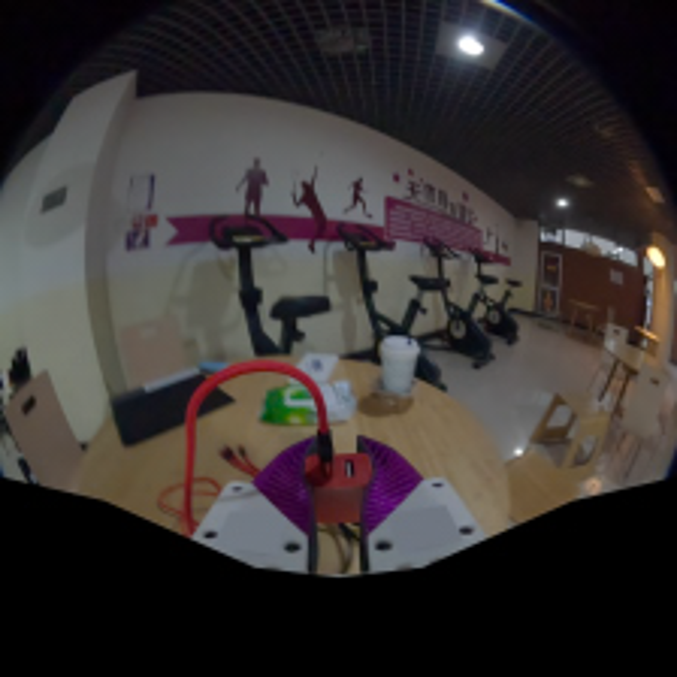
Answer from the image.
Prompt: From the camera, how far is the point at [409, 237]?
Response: Approx. 297 centimeters

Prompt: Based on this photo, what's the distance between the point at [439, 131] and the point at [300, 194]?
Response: Approx. 179 centimeters

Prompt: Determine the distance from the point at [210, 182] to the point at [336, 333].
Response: Approx. 186 centimeters

